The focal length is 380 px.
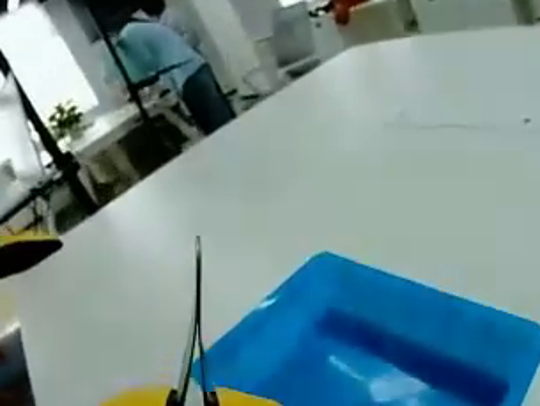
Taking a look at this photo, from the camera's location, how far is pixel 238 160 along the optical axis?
2.104 feet

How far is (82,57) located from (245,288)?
431.8cm

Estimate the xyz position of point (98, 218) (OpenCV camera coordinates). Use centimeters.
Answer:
(-32.9, 3.1, 66.7)

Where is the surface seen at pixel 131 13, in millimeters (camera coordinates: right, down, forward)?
(-638, -947, 1584)

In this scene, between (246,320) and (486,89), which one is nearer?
(246,320)

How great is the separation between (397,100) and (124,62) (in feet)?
5.011

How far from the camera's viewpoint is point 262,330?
0.765ft

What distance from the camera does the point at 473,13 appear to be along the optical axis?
194.2 cm

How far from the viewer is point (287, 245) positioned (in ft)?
1.228

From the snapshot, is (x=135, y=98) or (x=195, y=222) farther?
(x=135, y=98)

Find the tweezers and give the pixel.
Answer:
(197, 321)

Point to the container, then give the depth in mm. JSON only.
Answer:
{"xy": [379, 374], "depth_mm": 211}

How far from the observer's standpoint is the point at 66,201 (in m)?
1.895

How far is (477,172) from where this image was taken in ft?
1.139

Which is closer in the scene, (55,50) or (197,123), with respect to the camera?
(197,123)

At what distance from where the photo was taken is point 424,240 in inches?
11.98

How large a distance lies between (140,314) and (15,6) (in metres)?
4.405

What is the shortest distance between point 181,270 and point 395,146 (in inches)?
12.08

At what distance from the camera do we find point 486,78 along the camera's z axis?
0.529 m
